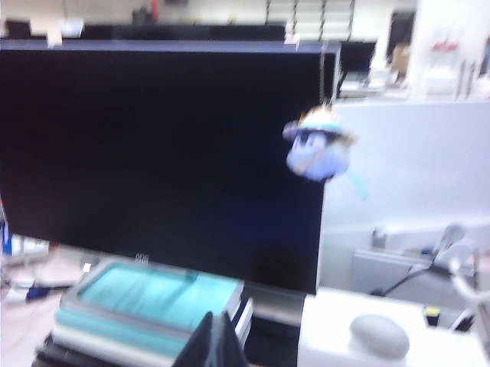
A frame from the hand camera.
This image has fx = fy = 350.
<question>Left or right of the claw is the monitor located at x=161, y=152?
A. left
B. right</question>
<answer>A</answer>
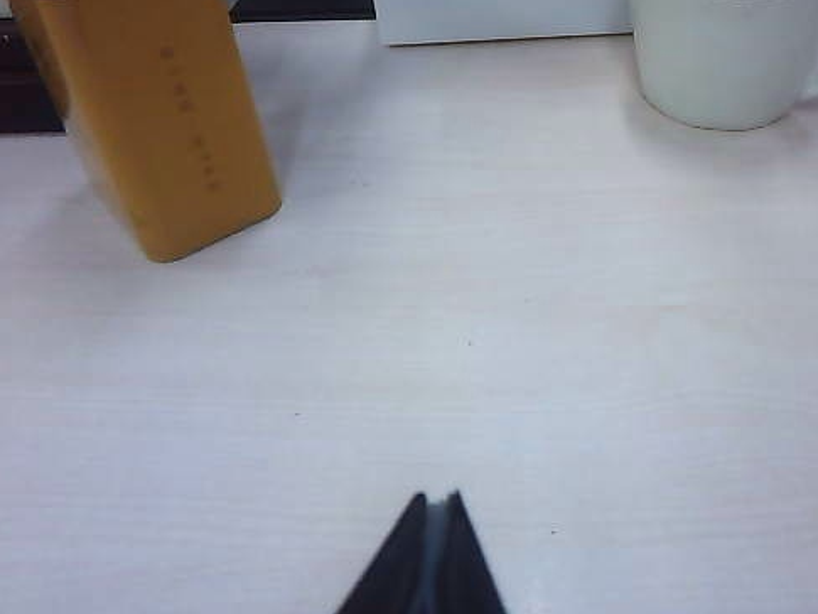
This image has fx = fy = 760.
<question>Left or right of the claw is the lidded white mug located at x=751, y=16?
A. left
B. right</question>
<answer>B</answer>
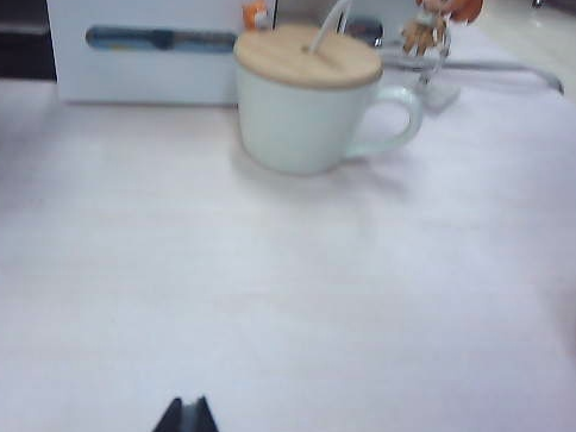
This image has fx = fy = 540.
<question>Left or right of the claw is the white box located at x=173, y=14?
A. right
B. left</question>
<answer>B</answer>
